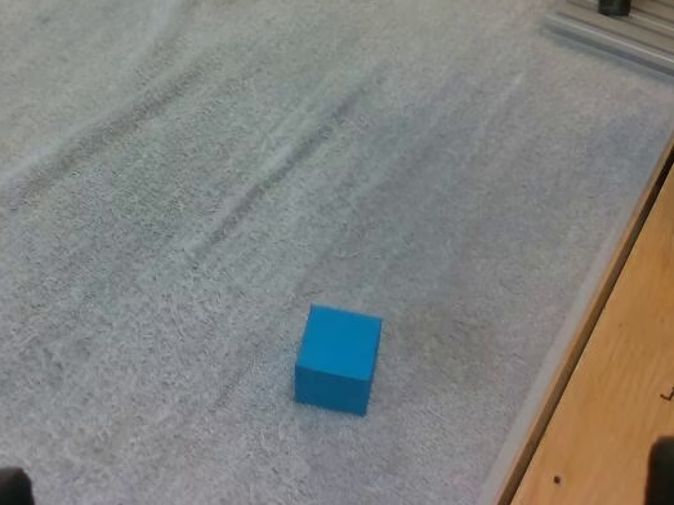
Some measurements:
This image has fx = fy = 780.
<question>How much is the width of the blue cube? Roughly is fine. Spell it out.</question>
<answer>Three centimetres</answer>
<question>How far from the camera would you say the blue cube is? Roughly is fine. Spell it out.</question>
<answer>Thirty-one centimetres</answer>
